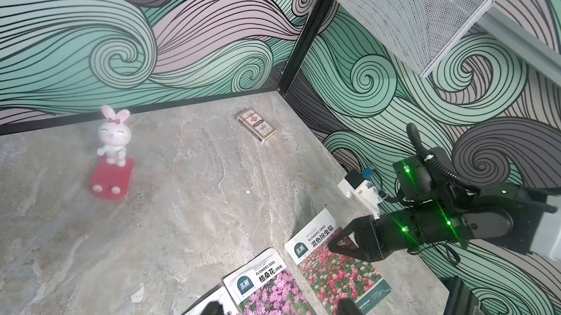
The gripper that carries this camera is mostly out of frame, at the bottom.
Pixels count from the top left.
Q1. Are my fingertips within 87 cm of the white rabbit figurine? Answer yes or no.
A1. Yes

